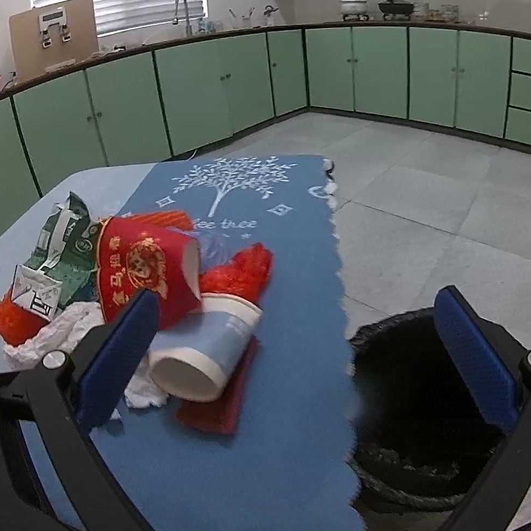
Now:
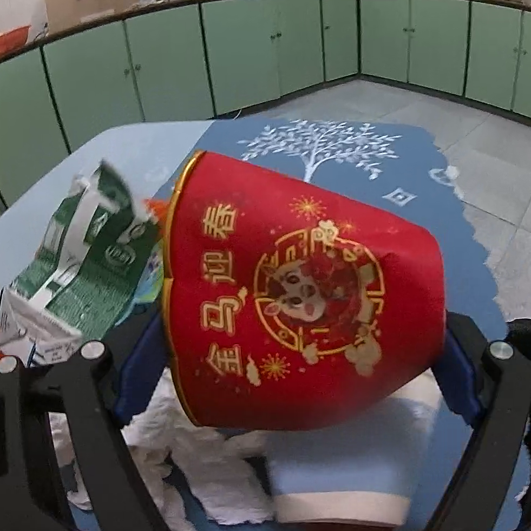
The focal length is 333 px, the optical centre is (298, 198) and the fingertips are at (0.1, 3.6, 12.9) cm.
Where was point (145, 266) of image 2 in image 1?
[97, 252]
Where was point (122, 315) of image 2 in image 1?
[85, 281]
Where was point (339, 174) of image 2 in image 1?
[241, 197]
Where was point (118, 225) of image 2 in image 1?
[81, 227]
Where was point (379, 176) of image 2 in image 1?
[270, 196]
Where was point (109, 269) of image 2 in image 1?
[77, 255]
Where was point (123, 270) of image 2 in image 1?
[85, 254]
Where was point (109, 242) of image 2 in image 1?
[77, 238]
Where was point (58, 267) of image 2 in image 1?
[48, 258]
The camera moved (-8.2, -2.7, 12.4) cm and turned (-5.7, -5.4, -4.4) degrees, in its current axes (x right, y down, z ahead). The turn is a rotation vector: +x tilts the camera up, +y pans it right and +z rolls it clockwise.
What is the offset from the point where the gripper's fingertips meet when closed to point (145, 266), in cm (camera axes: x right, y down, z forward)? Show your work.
In image 1: (97, 252)
Lens distortion: noticeable, but triangulation still works here
Corrected for the turn = (97, 252) rotated by (5.7, 5.4, 4.4) degrees = (137, 203)
Parallax in y = 203 − 266 = -63 px
Pixels from centre = 203 − 198 = 5 px
Depth = (focal length × move down − pixels from centre × move ahead) / parallax = (333 × (-2.7) − 5 × 12.4) / (-63) = (-899.1 − 62) / (-63) = -961.1 / (-63) = 15.3 cm
Right of the camera ≈ -7.7 cm
Down from the camera ≈ 3.4 cm
From the fingertips = (right, down, depth) − fingertips = (-7.7, 3.4, 15.3) − (0.1, 3.6, 12.9) = (-7.8, -0.2, 2.4) cm
Is that point where the fingertips would close? no
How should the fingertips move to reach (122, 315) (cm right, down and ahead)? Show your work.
In image 1: (85, 281)
Lens distortion: noticeable, but triangulation still works here
Corrected for the turn = (85, 281) rotated by (5.7, 5.4, 4.4) degrees = (126, 229)
Parallax in y = 229 − 315 = -86 px
Pixels from centre = 229 − 198 = 31 px
Depth = (focal length × move down − pixels from centre × move ahead) / parallax = (333 × (-2.7) − 31 × 12.4) / (-86) = (-899.1 − 384.4) / (-86) = -1283.5 / (-86) = 14.9 cm
Right of the camera ≈ -9.3 cm
Down from the camera ≈ 6.2 cm
From the fingertips = (right, down, depth) − fingertips = (-9.3, 6.2, 14.9) − (0.1, 3.6, 12.9) = (-9.4, 2.6, 2.0) cm
Is that point where the fingertips would close? no
